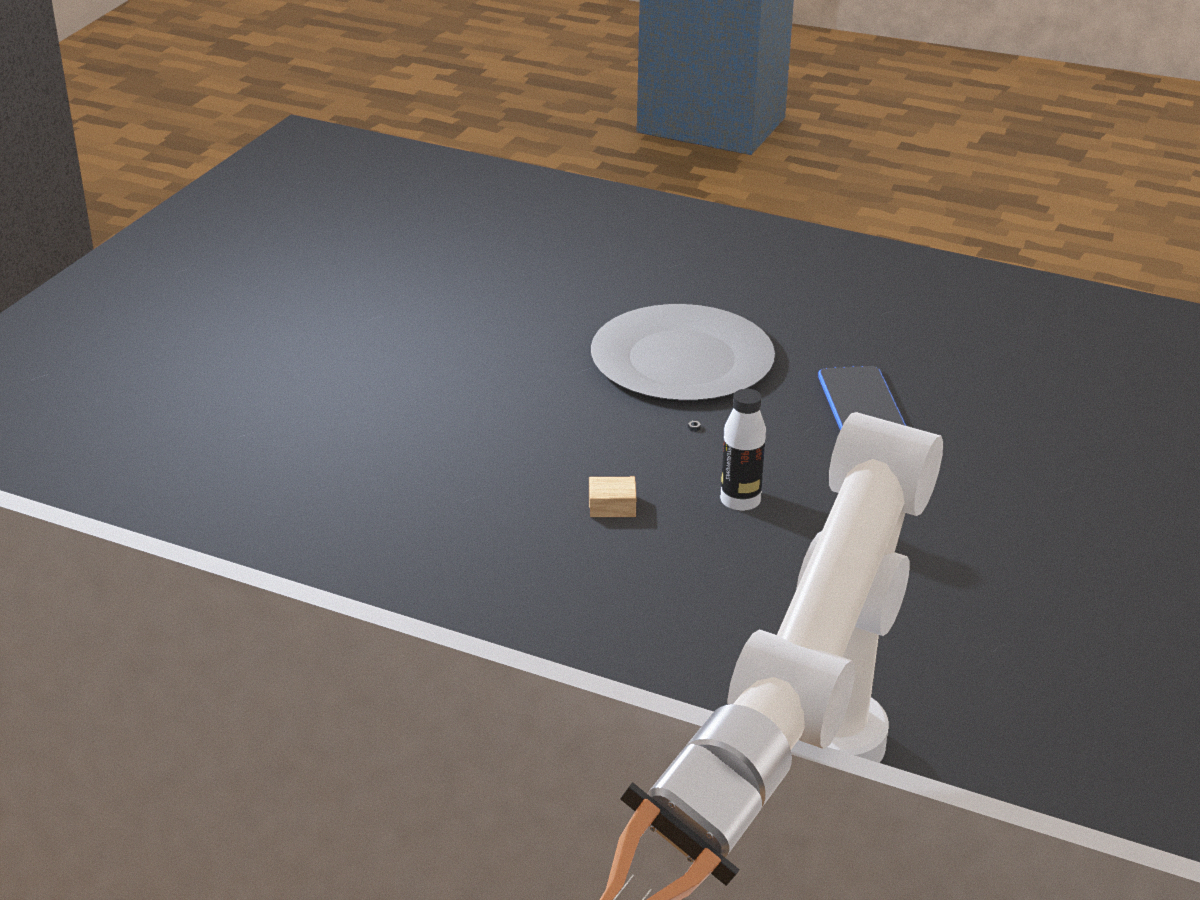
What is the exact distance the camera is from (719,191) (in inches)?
183.01

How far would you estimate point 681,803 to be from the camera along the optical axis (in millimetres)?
1273

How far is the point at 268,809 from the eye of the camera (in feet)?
5.751

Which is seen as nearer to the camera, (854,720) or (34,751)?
(854,720)

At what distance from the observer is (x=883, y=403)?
2151 millimetres

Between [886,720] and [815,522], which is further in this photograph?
[815,522]

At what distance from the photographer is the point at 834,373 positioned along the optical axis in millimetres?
2206

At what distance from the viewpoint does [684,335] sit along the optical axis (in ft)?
7.499

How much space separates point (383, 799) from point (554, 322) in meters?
0.825

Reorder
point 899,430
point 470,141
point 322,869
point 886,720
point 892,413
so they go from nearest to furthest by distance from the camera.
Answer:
point 899,430
point 886,720
point 322,869
point 892,413
point 470,141

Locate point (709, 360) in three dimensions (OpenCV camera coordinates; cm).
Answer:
(13.6, -11.1, 223.6)

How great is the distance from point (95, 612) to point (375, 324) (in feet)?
2.321

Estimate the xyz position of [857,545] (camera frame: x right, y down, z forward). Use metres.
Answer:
(0.211, 0.078, 1.471)

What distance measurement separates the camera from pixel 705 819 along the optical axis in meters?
1.270

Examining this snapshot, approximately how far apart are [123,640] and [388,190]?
3.559 feet

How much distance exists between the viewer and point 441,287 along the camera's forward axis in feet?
7.842

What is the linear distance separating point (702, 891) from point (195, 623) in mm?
519
